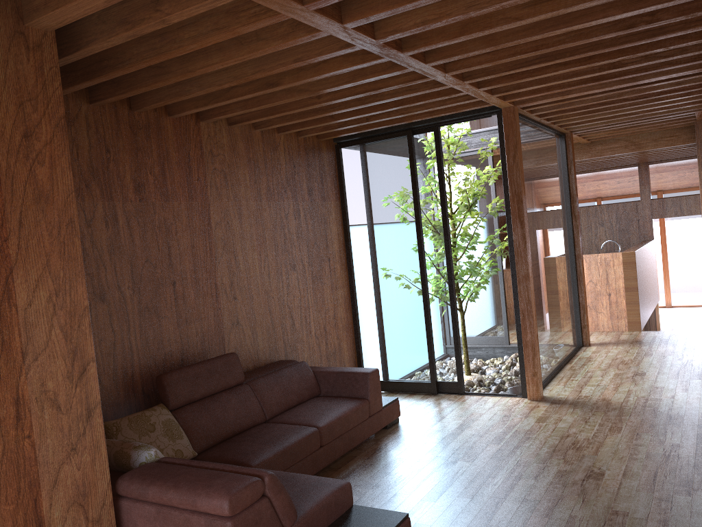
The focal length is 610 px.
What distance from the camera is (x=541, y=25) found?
2922 millimetres

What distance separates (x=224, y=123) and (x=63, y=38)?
68.9 inches

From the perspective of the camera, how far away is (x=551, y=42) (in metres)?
3.17

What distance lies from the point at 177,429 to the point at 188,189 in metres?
1.53

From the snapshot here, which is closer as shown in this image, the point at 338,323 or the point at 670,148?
the point at 338,323

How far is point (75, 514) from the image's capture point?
7.34 ft

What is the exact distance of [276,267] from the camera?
468cm

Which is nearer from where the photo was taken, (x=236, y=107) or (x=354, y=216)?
(x=236, y=107)

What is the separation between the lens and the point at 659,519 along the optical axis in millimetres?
2771

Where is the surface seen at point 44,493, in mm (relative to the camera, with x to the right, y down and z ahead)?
(-1116, 796, 2142)

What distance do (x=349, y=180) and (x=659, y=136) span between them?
406cm

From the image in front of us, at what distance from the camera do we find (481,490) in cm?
325

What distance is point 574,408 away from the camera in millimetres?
4484

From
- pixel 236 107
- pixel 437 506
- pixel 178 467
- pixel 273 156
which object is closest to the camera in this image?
pixel 178 467

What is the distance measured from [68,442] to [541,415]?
10.7ft

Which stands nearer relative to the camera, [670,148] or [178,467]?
[178,467]

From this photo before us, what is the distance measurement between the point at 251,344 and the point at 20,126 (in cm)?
249

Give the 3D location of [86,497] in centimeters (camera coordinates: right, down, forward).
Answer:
(-103, 86, 228)

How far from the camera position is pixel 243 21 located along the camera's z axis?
7.95 feet

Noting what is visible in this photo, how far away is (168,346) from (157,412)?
1.77 ft

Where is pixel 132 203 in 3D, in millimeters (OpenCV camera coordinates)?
(-1339, -372, 3565)

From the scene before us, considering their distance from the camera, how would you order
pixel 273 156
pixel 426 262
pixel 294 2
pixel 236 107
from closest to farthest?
pixel 294 2
pixel 236 107
pixel 273 156
pixel 426 262

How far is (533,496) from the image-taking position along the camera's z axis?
10.3 ft
